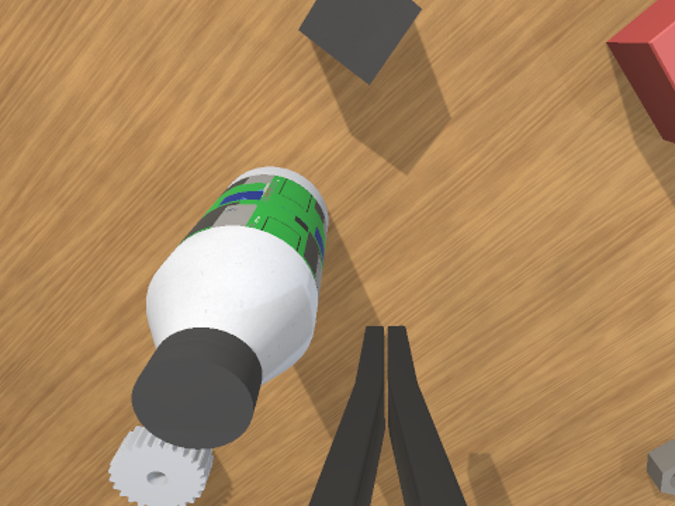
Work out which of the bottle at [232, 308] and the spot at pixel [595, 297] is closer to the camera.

the bottle at [232, 308]

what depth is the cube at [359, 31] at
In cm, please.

17.3 centimeters

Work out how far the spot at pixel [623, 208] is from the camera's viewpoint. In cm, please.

23.2 centimeters

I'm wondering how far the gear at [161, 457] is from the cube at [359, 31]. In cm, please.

26.3 centimeters

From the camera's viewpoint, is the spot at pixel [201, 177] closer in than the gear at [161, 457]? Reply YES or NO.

YES

